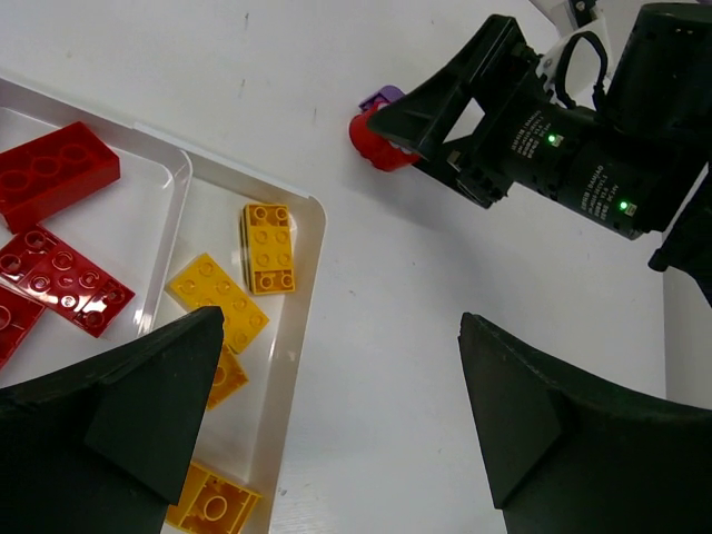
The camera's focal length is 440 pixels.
Input: Turning the camera which way, left or right, would fail to move the yellow brick at pixel (204,284) toward the centre of the frame?
Output: right
Input: Should a person facing the camera turn right to look at the white tray at pixel (243,433)?
Output: yes
Input: If the camera had to face away from the white tray at pixel (243,433), which way would it rotate, right or left?
Output: right
